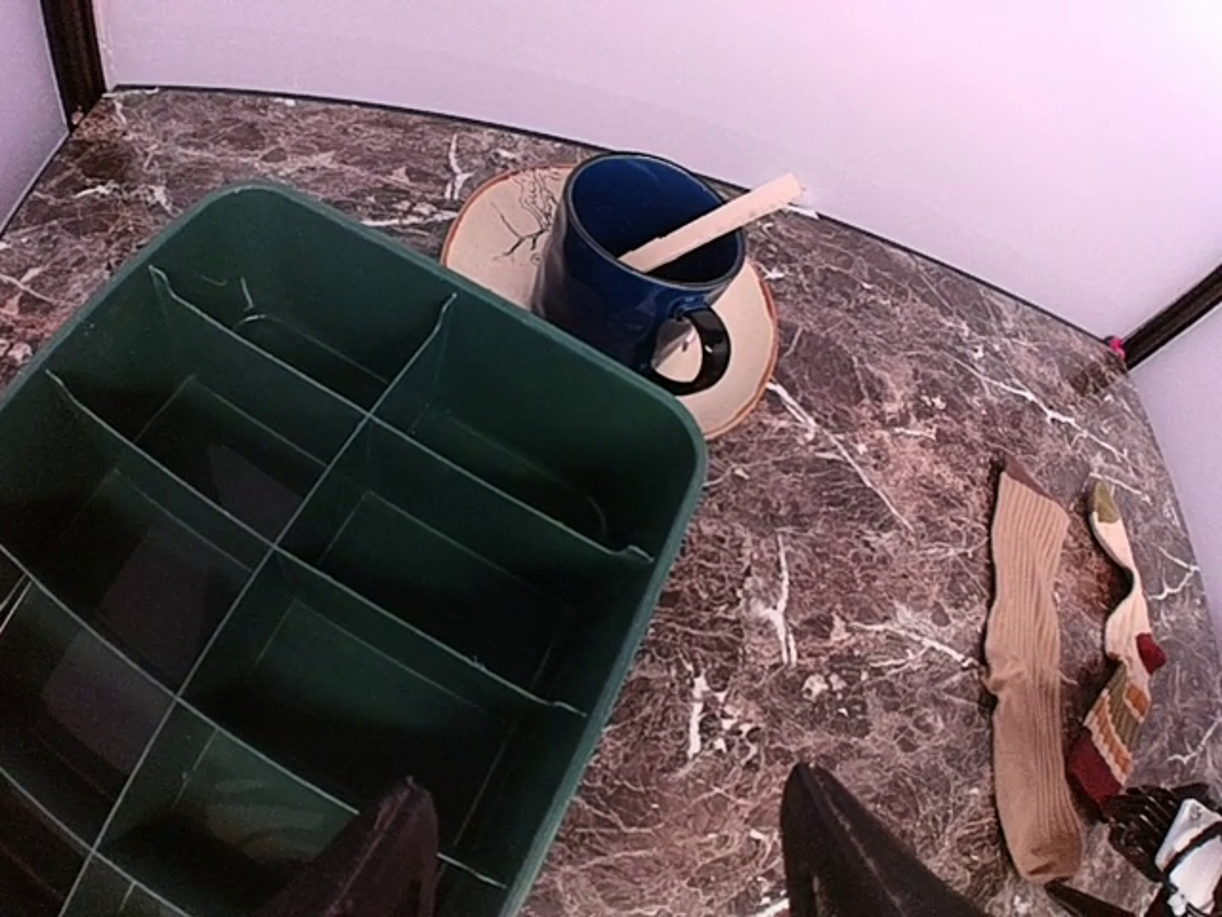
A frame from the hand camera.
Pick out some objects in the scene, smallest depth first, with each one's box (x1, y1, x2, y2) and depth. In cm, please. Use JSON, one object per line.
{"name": "green divided tray", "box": [0, 185, 705, 917], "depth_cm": 20.9}
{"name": "wooden stick", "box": [621, 174, 804, 273], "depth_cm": 28.7}
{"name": "dark blue mug", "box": [533, 153, 747, 395], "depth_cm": 31.1}
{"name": "beige plate", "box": [441, 166, 779, 439], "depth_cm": 35.8}

